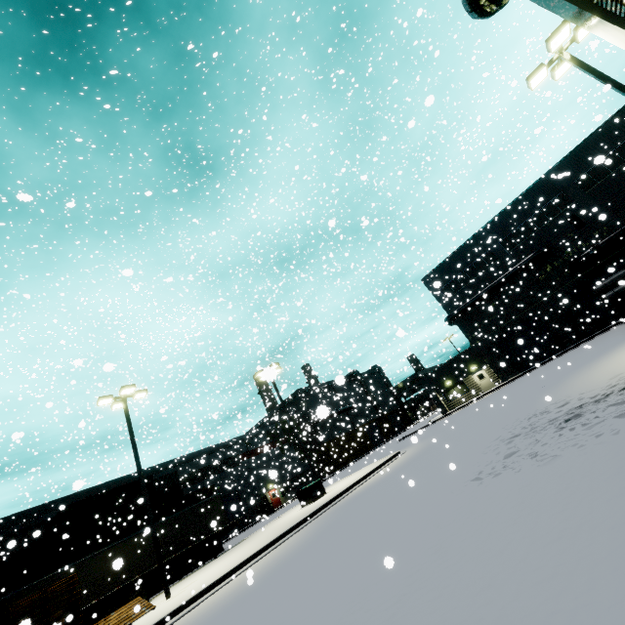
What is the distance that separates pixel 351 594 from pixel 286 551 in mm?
7571

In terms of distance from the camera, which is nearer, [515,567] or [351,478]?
[515,567]

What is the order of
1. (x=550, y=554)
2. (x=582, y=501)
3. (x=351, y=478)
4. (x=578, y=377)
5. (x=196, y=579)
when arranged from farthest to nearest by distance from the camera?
(x=351, y=478) → (x=196, y=579) → (x=578, y=377) → (x=582, y=501) → (x=550, y=554)

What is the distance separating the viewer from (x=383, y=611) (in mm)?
3807

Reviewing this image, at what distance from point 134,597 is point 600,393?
22777 millimetres

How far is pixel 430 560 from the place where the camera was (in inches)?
173

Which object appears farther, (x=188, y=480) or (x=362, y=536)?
(x=188, y=480)

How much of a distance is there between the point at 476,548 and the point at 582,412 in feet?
18.0

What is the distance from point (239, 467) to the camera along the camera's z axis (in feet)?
144

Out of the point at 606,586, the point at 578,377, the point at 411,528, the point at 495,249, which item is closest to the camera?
the point at 606,586

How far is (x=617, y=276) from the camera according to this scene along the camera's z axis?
20.0 meters

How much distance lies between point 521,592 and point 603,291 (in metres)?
24.8

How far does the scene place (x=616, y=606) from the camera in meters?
2.18

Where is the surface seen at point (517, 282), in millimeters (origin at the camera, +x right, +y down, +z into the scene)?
(21789, -3172, 33281)

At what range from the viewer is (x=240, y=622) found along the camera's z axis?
20.8 ft

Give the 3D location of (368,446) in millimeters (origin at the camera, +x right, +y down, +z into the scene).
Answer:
(11157, 26681, 62094)

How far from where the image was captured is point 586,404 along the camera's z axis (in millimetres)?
7848

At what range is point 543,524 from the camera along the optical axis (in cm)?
369

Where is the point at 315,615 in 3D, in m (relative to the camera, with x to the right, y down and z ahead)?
(0.05, 4.58, 4.72)

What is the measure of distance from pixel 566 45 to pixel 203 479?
4852 cm

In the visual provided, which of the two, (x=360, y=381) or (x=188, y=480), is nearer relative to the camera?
(x=188, y=480)

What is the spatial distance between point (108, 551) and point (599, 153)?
5028cm

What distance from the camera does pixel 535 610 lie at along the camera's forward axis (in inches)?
100
